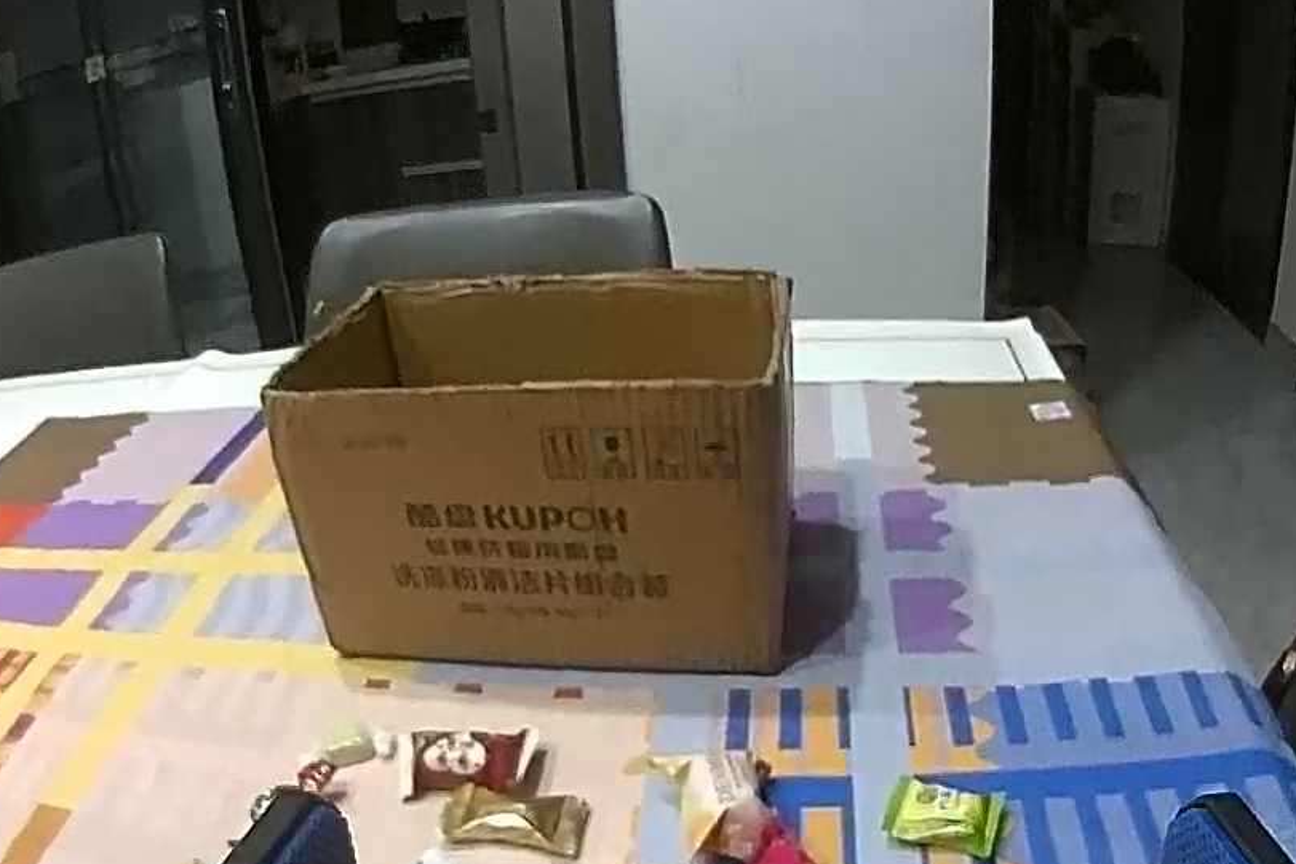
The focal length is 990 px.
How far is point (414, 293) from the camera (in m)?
0.520
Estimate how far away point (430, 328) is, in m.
0.529
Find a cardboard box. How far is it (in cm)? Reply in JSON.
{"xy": [516, 468], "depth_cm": 40.6}
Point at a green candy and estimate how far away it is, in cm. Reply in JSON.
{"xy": [924, 815], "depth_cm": 37.0}
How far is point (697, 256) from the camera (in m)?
1.599
